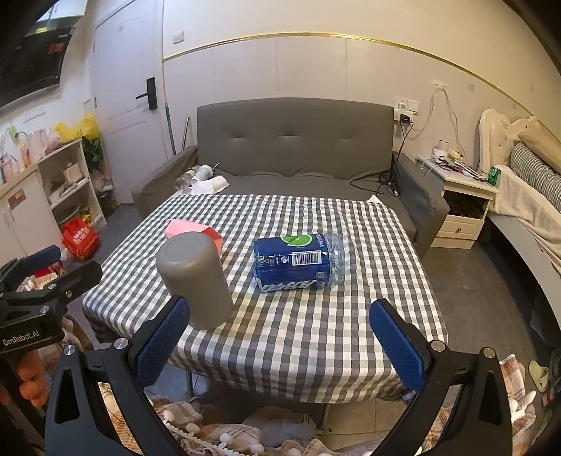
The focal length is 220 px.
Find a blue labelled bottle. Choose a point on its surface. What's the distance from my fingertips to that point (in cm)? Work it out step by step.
Where the fingertips would meet: pixel (281, 294), depth ≈ 12.9 cm
Blue labelled bottle: pixel (298, 261), depth ≈ 24.8 cm
Forward = object depth − fingertip depth = 24.8 − 12.9 = 11.9 cm
Right of the fingertips ≈ 2.0 cm
Down from the fingertips ≈ -0.6 cm
Straight-line distance = √(forward² + right² + down²) = √(11.9² + 2.0² + (-0.6)²) = 12.1 cm
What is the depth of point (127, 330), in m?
0.221
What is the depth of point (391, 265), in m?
0.309
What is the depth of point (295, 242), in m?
0.263
